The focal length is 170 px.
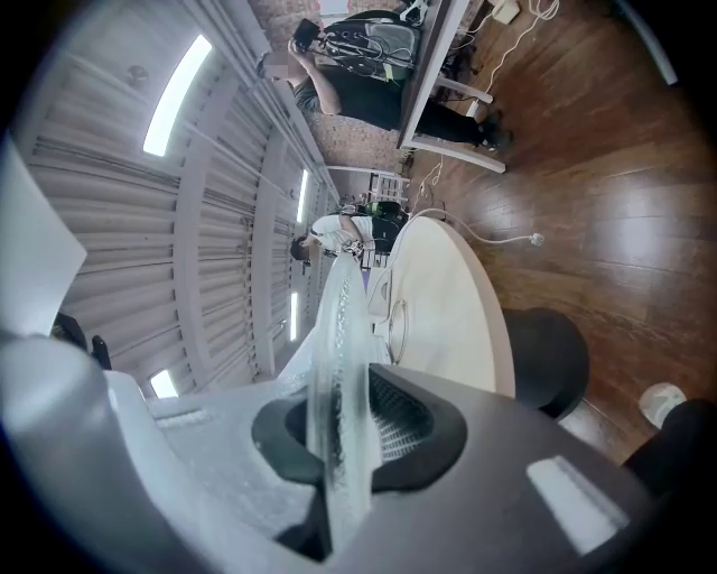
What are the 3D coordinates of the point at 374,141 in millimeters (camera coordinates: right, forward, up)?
(224, 2976, 2971)

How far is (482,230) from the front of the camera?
1.083 meters

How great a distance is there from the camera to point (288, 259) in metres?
4.190

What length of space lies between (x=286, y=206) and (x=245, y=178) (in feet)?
4.873

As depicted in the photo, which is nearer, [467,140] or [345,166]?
[467,140]

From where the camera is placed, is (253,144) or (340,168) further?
(340,168)

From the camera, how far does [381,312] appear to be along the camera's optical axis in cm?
59.2

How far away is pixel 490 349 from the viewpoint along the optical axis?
0.375ft

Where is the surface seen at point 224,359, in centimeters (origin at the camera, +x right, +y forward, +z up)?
(-219.2, 207.5, -121.6)

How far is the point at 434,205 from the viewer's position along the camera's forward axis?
2029 millimetres

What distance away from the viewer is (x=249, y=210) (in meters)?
2.389

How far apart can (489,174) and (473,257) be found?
1342mm

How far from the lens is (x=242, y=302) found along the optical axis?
255.2 cm

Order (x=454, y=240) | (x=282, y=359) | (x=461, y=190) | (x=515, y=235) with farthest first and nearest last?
(x=282, y=359) > (x=461, y=190) > (x=515, y=235) > (x=454, y=240)

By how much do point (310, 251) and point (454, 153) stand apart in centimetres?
133.3

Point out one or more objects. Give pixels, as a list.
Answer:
- turntable plate (337, 349)

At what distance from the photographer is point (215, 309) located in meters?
1.930

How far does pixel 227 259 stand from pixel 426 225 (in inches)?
110.77
